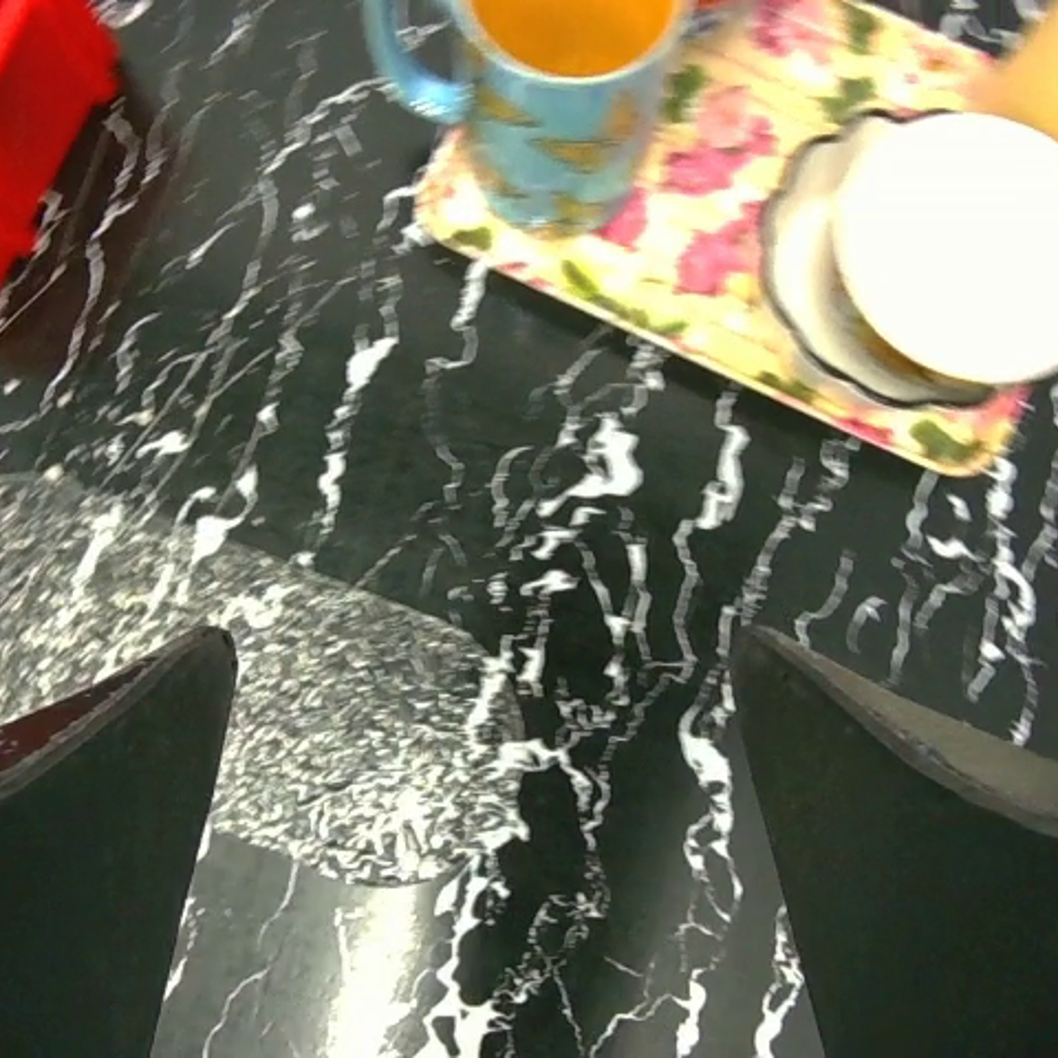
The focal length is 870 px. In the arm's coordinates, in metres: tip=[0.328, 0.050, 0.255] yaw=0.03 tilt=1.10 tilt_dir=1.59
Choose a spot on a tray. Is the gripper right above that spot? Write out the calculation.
Tray: at (768, 82)
Spot straight below the gripper: (488, 705)
Gap right in the picture ≈ 0.145 m
Gap up in the picture ≈ 0.309 m
Picture right, in the arm's axes = (cos(yaw), sin(yaw)) = (cos(0.03), sin(0.03)) = (1.000, 0.030)
Picture up, in the arm's axes = (-sin(yaw), cos(yaw)) = (-0.030, 1.000)
Move = gap right * picture right + gap up * picture up = 0.145 * (1.000, 0.030) + 0.309 * (-0.030, 1.000) = (0.136, 0.313) m
Target = tip + move = (0.328, 0.050) + (0.136, 0.313) = (0.464, 0.363) m
Distance to move = sqrt(0.136^2 + 0.313^2) = 0.341 m
Lined up (within 0.02 m)? 0.341 >= 0.02, so no
